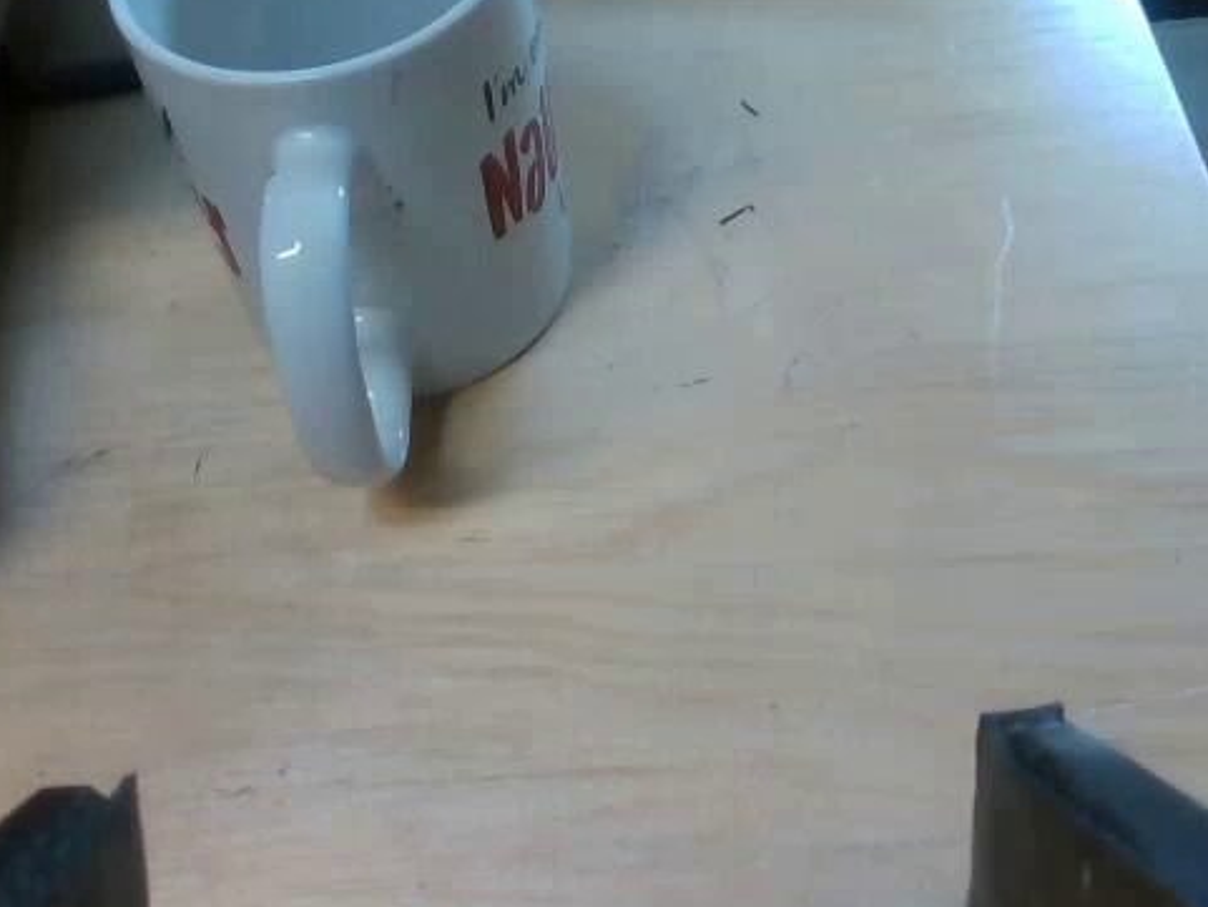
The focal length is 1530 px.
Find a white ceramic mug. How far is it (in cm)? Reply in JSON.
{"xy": [418, 187], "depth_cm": 29.8}
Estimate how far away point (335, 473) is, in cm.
29.9
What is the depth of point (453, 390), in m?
0.352
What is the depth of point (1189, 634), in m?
0.293
